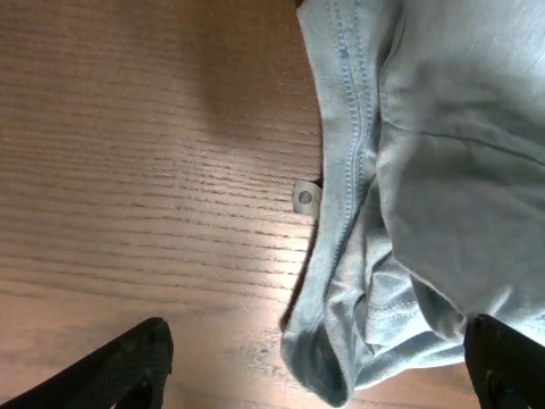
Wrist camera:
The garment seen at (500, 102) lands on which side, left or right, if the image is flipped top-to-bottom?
Right

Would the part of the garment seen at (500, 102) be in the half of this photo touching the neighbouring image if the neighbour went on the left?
No

